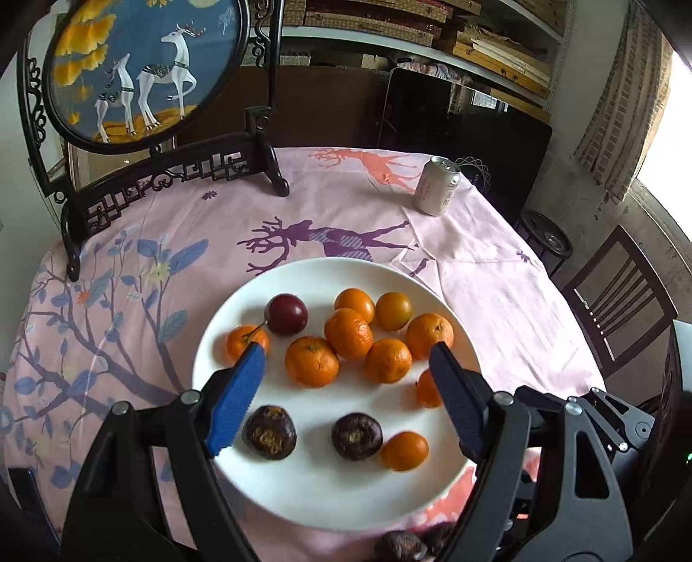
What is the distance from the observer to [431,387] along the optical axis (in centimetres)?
20.0

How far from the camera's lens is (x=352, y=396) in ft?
0.71

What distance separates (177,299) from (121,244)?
0.16m

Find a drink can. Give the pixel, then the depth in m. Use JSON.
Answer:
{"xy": [437, 184], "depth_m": 0.389}

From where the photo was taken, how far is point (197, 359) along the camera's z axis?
0.18 m

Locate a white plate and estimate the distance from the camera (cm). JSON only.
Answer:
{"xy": [303, 276], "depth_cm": 26.9}

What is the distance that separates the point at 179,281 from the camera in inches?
10.46

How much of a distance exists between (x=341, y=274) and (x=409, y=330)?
0.303 ft

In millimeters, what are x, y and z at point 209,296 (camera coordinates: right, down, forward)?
(-148, 24, 261)

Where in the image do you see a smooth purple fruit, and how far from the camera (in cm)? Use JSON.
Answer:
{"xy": [286, 313], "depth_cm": 22.5}

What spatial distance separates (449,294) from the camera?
31.5 cm

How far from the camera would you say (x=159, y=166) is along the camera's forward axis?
299 millimetres

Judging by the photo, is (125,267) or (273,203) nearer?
(125,267)

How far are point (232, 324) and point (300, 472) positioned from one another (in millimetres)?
141

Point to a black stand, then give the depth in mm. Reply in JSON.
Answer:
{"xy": [258, 124], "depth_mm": 363}

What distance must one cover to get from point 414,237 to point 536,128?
4.098ft

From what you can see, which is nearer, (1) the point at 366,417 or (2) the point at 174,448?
(2) the point at 174,448

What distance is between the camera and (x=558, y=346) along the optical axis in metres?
0.28

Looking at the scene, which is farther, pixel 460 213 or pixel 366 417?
pixel 460 213

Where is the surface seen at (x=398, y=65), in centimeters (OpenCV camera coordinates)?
(22.4, -89.4, 86.2)

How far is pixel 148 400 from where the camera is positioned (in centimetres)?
17.7
